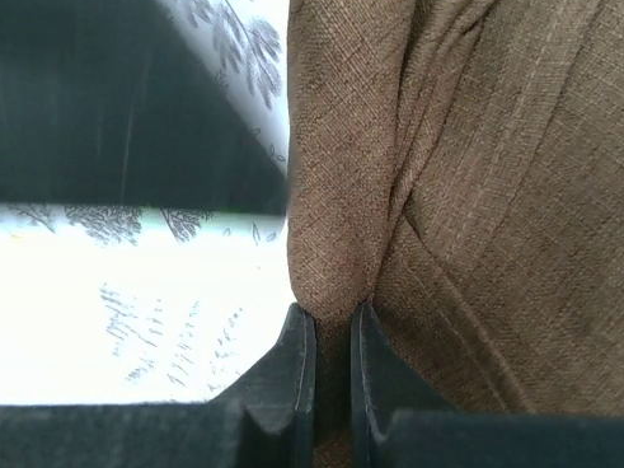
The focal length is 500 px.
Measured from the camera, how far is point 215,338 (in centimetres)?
19.4

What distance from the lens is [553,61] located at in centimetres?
13.1

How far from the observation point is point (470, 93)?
0.14 m

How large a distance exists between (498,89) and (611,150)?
34 millimetres

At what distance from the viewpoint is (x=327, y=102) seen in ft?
0.42

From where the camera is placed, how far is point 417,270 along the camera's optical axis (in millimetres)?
142

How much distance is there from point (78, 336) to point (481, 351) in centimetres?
19.3

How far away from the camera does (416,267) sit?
143 millimetres

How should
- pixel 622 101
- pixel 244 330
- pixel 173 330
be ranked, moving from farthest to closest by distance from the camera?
1. pixel 173 330
2. pixel 244 330
3. pixel 622 101

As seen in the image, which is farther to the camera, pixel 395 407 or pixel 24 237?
pixel 24 237

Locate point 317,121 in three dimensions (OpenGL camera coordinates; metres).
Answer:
(0.001, 0.029, -0.130)

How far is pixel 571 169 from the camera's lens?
129 millimetres

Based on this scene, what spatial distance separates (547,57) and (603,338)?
76mm

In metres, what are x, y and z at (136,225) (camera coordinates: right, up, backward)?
(-0.076, 0.003, -0.222)

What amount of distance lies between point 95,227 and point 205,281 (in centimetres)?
7.5

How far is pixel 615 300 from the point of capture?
0.12m

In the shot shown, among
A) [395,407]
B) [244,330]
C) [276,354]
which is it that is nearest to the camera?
[395,407]

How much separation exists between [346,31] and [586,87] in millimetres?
65

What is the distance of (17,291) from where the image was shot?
275 mm

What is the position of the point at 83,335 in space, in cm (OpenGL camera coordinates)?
(-10.9, -4.8, -24.1)

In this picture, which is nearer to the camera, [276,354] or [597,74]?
[276,354]

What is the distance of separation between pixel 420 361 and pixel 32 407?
4.79 inches

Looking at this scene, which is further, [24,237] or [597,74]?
[24,237]
